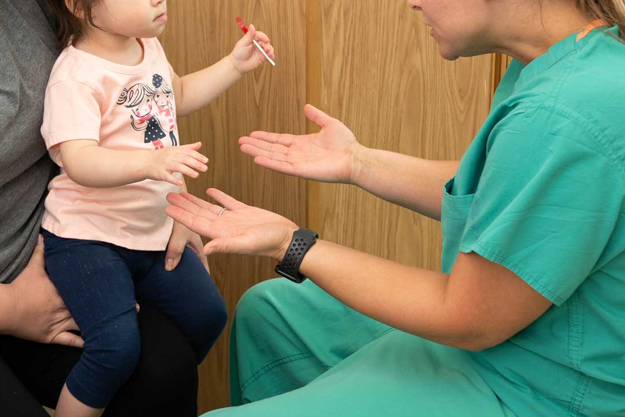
<question>Grasp planning: width of the navy blue leggings?</question>
<answer>Approximately 0.19 m.</answer>
<question>What depth would a depth sensor at the camera report for the child's pink t-shirt located at (115,128)?</question>
<answer>Approximately 1.47 m.</answer>
